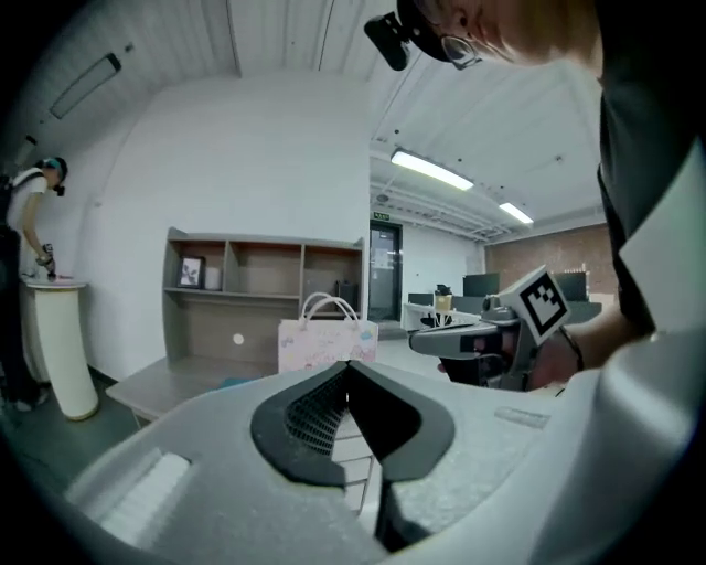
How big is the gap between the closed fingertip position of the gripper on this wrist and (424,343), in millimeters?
108

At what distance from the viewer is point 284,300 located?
2.436 ft

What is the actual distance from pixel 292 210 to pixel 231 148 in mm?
593

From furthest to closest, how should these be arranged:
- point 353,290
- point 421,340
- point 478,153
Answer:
point 478,153 > point 353,290 > point 421,340

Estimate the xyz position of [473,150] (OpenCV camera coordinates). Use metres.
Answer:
(1.701, -1.850, 1.692)

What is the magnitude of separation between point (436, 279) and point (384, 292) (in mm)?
1694

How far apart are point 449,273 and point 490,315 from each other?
17.215ft

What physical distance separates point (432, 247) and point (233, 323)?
4944mm

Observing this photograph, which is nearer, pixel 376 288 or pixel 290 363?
pixel 290 363

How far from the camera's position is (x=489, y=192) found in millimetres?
2535

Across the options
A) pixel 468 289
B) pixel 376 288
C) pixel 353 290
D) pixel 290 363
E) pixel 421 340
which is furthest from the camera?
pixel 376 288

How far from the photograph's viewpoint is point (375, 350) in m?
0.602

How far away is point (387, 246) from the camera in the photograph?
417.8 centimetres

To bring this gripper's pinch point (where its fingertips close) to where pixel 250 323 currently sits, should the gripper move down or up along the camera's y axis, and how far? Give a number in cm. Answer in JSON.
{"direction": "down", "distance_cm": 15.0}

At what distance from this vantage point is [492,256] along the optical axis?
4.950 metres

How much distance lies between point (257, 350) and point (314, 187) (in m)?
0.883

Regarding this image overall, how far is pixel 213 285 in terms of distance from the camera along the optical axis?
570 mm

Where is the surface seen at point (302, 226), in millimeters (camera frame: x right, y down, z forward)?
(-254, -270, 789)

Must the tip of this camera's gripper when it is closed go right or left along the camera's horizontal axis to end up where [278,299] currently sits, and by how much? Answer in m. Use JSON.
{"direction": "left", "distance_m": 0.359}

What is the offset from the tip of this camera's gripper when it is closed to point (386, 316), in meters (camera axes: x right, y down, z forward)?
(0.812, 0.832, 3.948)

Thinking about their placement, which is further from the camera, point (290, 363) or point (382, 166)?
point (382, 166)

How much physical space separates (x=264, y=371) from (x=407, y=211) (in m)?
4.367

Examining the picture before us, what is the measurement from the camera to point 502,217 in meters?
3.474

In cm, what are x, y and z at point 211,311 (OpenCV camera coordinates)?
(-67.5, 14.7, 64.2)

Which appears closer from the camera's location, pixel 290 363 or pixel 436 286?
pixel 290 363

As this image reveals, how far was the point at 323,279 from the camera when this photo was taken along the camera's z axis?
0.790m

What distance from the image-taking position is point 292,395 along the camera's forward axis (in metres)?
0.063
